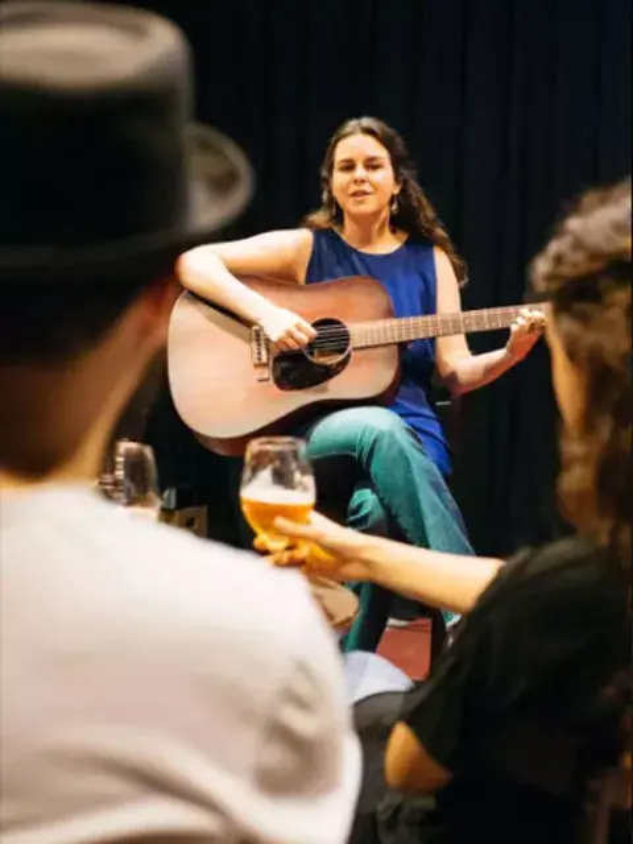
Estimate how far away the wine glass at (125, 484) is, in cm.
133.1
